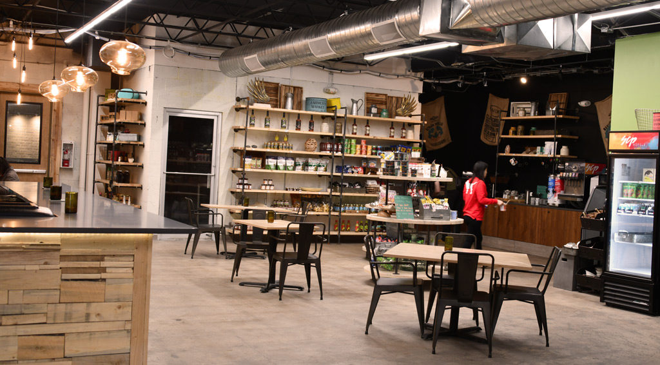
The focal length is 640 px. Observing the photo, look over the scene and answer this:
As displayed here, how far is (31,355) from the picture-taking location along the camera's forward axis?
359 centimetres

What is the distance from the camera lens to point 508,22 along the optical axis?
220 inches

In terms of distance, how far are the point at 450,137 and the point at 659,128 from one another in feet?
27.8

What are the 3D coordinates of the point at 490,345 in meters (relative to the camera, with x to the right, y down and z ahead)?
(1.29, 1.31, 5.11)

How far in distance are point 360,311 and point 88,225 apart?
11.9 feet

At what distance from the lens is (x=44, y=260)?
3604 millimetres

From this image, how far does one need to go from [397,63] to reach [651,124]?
6.47 metres

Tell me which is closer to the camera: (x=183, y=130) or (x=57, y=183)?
(x=57, y=183)

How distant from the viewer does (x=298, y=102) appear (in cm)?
1216

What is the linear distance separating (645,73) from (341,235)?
6.64m

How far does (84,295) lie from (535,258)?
9197 millimetres

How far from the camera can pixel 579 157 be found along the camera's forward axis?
41.6ft

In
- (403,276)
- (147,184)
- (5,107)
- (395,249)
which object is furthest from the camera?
(5,107)

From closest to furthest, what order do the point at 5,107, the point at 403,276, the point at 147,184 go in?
the point at 403,276
the point at 147,184
the point at 5,107

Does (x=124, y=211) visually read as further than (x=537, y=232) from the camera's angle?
No

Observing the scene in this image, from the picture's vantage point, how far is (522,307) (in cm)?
720

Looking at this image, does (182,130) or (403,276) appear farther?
(182,130)

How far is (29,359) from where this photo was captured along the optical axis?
11.8ft

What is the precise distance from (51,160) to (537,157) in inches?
405

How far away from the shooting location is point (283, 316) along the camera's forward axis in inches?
244

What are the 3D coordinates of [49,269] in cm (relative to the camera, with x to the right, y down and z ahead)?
(-159, 50, 361)

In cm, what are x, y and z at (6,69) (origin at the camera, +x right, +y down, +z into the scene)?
(-656, -229, 1288)

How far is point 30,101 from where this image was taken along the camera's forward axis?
1347 cm
